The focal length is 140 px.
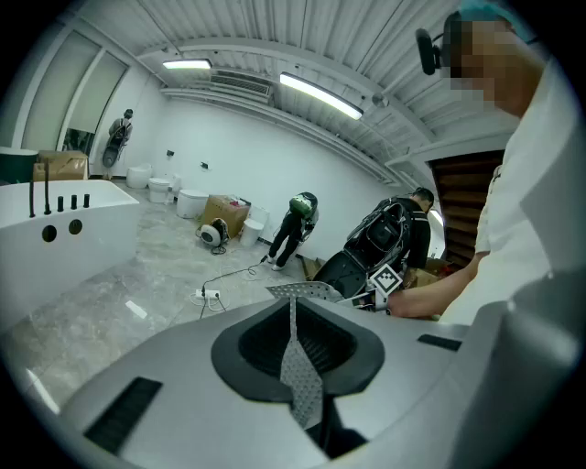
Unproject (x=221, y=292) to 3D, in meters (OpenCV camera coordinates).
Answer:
(-0.710, 0.602, 1.249)

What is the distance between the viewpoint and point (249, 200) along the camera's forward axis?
9.456ft

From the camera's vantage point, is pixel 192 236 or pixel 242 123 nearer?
pixel 192 236

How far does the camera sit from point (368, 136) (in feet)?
6.966

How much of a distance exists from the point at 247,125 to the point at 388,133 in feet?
9.043

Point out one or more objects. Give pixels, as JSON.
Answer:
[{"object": "mat", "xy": [301, 376]}, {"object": "bathtub", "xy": [63, 228]}]

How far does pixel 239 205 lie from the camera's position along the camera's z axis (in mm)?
2356

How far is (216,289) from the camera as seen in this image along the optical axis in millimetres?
1265

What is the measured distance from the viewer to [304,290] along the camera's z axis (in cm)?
40.7

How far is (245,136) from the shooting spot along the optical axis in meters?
2.547

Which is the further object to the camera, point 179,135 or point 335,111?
point 179,135

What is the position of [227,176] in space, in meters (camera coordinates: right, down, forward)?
(-1.392, -1.240, 2.738)

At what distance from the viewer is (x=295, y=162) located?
2733mm

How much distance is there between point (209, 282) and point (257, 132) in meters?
2.961

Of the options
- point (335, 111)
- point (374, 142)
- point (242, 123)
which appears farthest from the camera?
point (242, 123)

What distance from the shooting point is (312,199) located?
5.846 ft

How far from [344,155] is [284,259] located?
7.947ft

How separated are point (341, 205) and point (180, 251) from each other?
3057 mm
